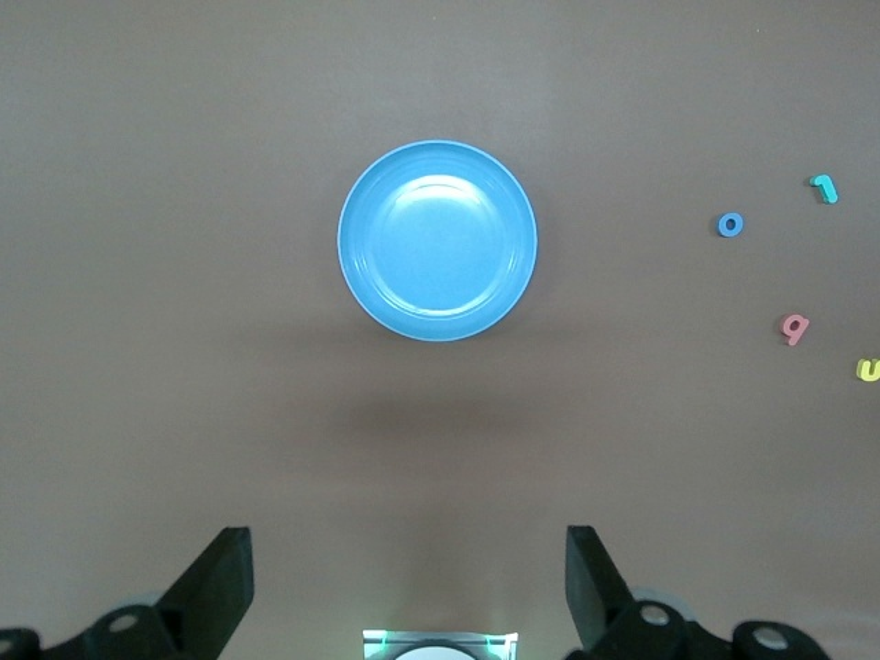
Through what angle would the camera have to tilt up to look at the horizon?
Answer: around 77 degrees
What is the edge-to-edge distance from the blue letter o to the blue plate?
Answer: around 19.1 centimetres
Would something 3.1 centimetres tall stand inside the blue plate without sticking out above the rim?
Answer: no
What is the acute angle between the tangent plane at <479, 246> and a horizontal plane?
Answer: around 1 degree
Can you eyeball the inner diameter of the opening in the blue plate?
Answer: around 18.5 centimetres
